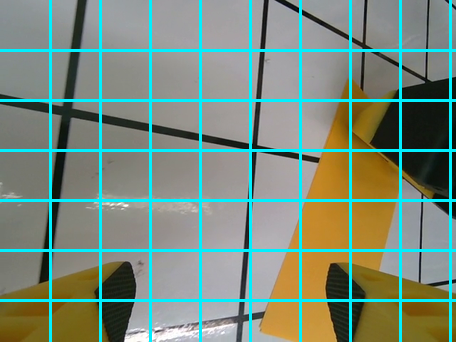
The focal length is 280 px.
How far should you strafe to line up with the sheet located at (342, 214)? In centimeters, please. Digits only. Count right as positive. +8.4
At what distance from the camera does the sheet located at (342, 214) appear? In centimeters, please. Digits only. 20.9
